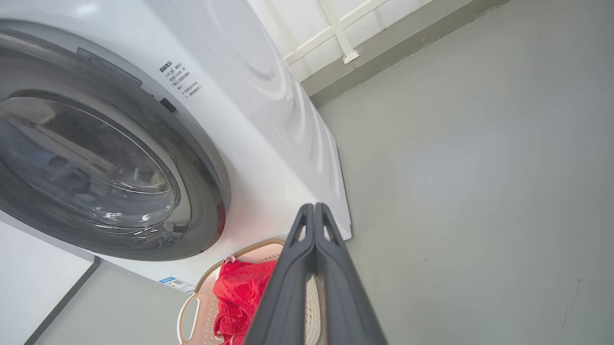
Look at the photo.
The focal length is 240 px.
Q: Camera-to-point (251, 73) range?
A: approx. 15.3 inches
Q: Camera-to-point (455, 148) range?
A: approx. 21.9 inches
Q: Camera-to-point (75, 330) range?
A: approx. 40.2 inches
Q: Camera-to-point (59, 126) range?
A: approx. 13.2 inches
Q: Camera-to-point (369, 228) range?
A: approx. 21.3 inches
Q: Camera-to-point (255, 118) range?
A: approx. 13.5 inches
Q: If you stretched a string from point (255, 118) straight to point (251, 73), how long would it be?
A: approx. 3.9 inches
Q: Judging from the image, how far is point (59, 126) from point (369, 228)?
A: approx. 23.2 inches
